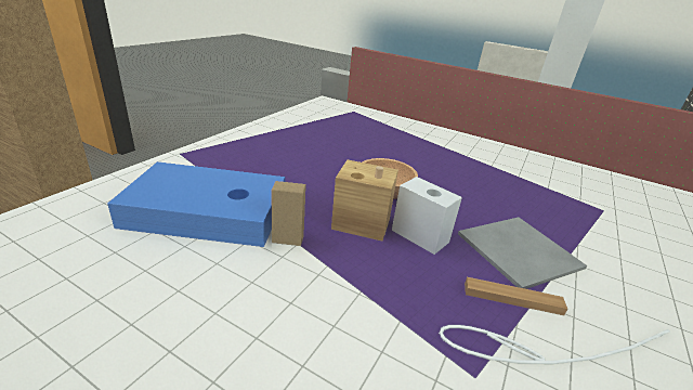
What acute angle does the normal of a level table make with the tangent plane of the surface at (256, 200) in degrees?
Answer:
90°
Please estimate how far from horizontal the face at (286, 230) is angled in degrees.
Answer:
90°
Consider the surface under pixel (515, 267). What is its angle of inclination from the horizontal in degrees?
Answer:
0°
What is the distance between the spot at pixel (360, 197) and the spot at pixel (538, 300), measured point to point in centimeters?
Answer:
22 cm
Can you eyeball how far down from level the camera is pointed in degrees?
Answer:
30°
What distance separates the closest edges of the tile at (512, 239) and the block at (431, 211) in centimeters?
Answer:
2 cm
